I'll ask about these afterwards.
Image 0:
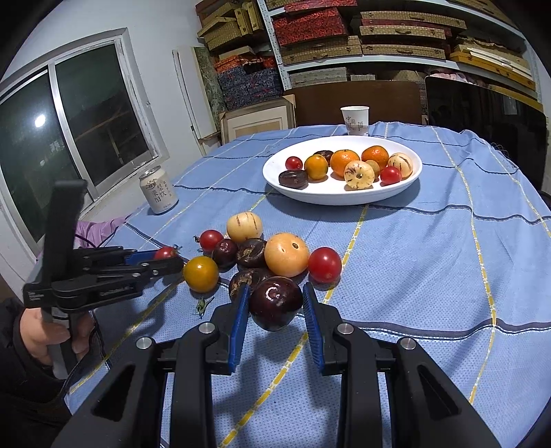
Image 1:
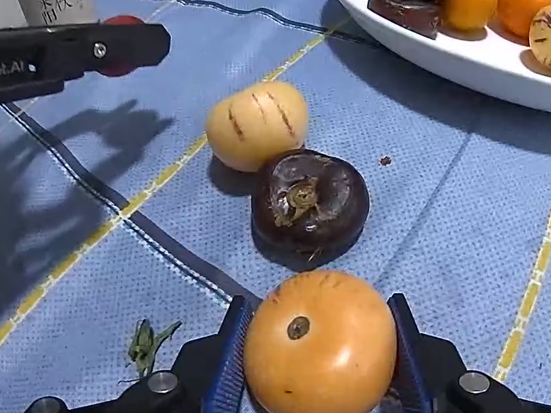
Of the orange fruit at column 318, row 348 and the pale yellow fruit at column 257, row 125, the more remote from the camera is the pale yellow fruit.
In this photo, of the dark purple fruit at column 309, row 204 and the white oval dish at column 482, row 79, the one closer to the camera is the dark purple fruit.
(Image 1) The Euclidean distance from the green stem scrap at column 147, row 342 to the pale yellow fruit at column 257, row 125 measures 85 mm.
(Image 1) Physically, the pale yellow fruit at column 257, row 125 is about 40 mm in length.
